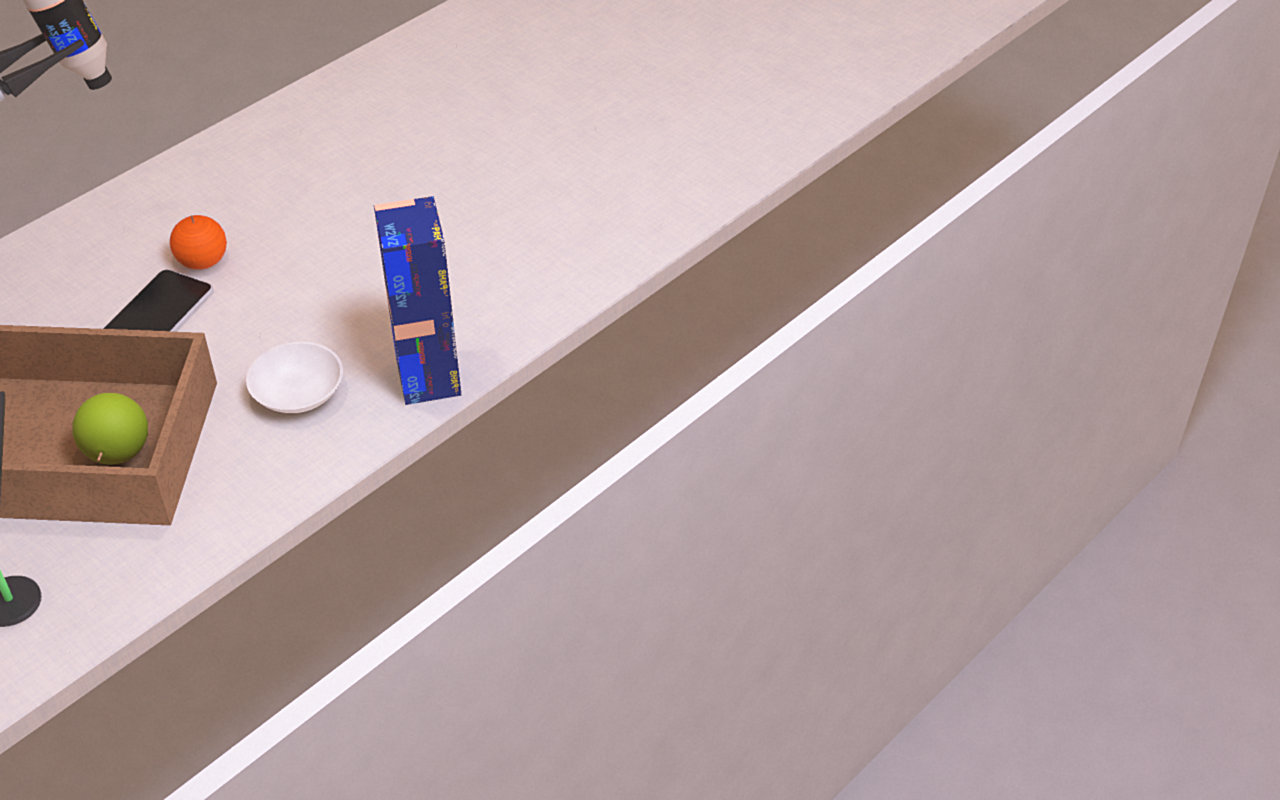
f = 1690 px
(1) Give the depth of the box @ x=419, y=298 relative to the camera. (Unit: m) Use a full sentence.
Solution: The box @ x=419, y=298 is at a depth of 1.70 metres.
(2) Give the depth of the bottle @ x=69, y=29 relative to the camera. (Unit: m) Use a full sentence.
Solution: The bottle @ x=69, y=29 is at a depth of 1.92 metres.
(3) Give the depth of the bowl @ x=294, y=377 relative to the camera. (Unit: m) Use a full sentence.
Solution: The bowl @ x=294, y=377 is at a depth of 1.82 metres.
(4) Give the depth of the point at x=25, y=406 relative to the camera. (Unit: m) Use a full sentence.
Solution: The point at x=25, y=406 is at a depth of 1.79 metres.
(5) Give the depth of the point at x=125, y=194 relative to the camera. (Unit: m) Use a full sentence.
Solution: The point at x=125, y=194 is at a depth of 2.05 metres.
